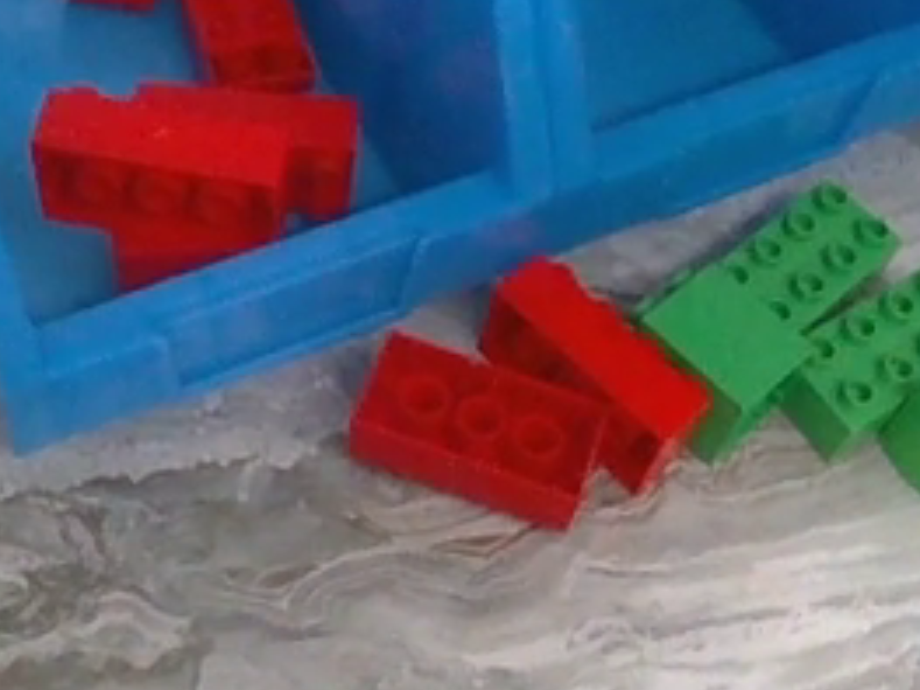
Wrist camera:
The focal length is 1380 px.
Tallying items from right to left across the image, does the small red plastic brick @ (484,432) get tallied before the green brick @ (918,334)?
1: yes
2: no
2
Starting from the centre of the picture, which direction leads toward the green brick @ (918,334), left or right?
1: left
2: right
2
